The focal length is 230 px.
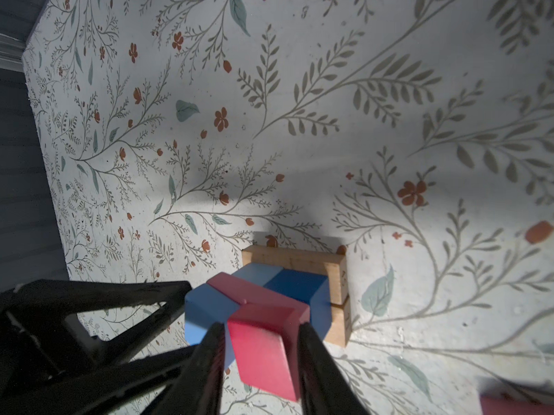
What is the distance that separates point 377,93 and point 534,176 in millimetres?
73

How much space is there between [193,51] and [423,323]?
242 mm

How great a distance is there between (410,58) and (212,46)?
140 mm

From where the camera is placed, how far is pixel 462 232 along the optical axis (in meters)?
0.120

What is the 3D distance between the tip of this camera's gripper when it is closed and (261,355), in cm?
1.2

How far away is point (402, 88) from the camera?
0.397ft

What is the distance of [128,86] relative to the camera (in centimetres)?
24.6

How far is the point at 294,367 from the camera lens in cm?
9.9

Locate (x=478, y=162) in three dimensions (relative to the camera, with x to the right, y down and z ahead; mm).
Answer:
(91, -19, 112)

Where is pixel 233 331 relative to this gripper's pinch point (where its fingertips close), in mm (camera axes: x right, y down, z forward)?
(-13, 4, 10)

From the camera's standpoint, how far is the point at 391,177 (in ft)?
0.429

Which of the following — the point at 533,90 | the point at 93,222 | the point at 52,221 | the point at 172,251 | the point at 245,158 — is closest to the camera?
the point at 533,90

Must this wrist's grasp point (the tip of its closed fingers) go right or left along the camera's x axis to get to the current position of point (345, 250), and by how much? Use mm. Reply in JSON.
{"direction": "right", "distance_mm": 50}

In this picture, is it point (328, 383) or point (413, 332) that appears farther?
point (413, 332)

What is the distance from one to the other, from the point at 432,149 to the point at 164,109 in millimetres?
221

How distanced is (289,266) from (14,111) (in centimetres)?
68.4

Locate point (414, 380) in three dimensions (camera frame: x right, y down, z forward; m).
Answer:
(0.080, 0.094, 0.143)

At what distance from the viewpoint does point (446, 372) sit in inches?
5.28

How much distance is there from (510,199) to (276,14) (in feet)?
0.514

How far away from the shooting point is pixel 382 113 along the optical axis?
127 millimetres

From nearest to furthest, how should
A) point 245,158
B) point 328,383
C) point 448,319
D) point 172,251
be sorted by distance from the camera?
1. point 328,383
2. point 448,319
3. point 245,158
4. point 172,251

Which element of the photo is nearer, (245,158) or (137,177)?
(245,158)

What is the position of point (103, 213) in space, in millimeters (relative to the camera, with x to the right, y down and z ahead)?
(-262, 9, 333)

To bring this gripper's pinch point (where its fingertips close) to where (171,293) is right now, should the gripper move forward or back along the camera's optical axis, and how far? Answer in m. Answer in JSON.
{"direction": "forward", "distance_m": 0.034}

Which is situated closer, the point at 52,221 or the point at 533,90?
the point at 533,90

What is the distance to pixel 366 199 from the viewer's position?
0.457 feet

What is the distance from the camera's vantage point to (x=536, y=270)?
0.109m
